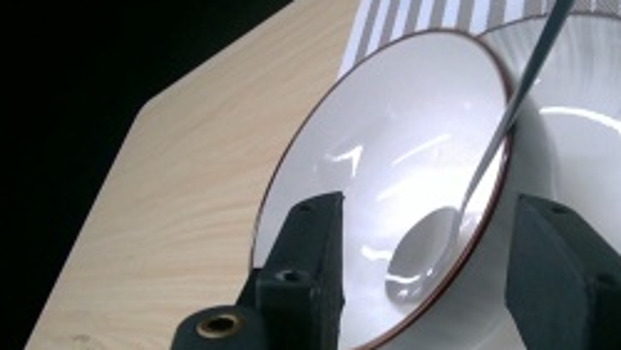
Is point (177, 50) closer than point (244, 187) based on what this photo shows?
No

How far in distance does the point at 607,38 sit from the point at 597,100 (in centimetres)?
2.3

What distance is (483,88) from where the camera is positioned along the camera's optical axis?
176 mm

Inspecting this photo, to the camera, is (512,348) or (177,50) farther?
(177,50)

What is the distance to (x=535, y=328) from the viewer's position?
8.3 cm

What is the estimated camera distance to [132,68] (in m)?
1.420

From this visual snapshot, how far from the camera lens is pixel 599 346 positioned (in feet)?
0.219

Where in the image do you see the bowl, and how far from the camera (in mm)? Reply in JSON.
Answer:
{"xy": [396, 147], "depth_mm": 215}

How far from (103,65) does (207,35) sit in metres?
0.297

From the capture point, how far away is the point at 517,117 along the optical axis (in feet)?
0.450

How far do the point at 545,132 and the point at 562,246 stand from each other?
0.080 metres

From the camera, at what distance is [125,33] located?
1.414 meters

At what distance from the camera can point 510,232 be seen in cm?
13.0

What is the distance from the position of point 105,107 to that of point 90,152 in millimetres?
116

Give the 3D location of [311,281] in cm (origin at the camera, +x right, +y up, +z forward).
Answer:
(0.0, -1.5, 7.3)

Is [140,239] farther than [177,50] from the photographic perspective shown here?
No

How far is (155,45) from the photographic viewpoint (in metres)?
1.457

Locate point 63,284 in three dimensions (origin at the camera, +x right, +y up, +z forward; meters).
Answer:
(-0.295, -0.133, 0.685)
